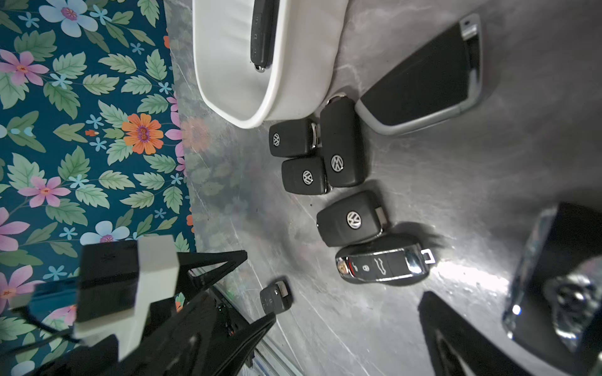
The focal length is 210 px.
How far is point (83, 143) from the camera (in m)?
0.512
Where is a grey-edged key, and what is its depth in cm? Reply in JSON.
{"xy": [304, 176], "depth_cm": 19.1}
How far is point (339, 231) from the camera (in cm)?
16.7
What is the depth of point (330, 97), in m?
0.167
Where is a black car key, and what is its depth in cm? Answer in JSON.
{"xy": [352, 221], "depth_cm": 15.8}
